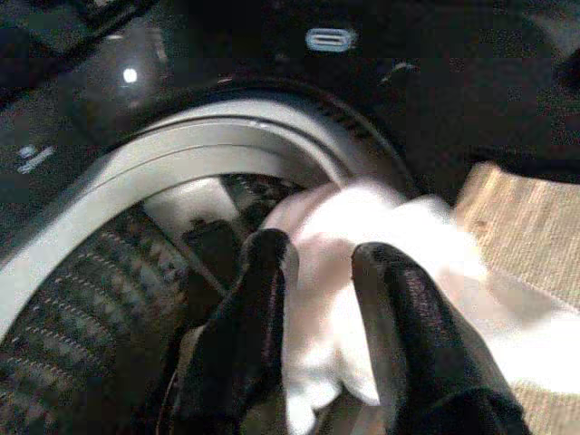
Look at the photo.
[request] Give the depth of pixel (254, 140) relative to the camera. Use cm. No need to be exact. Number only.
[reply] 39
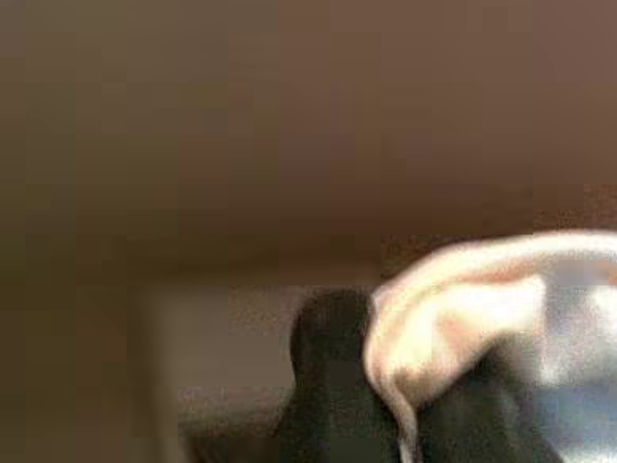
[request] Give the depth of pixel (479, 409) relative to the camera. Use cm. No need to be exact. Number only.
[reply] 6
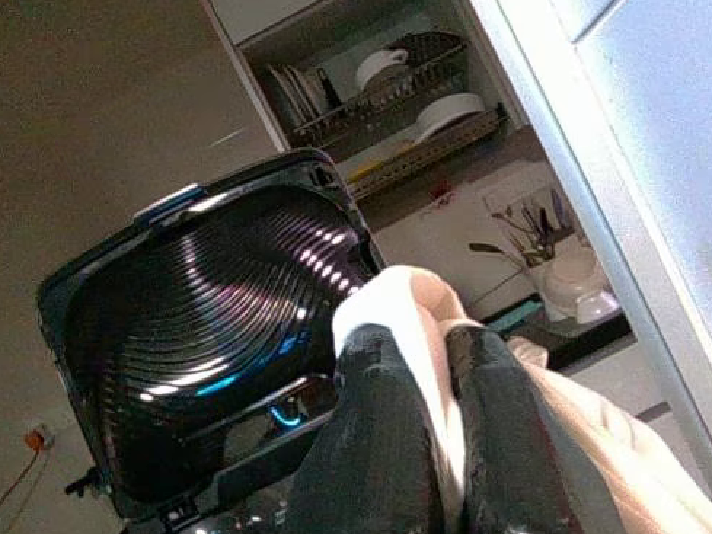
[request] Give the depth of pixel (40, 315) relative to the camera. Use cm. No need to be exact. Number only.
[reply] 79
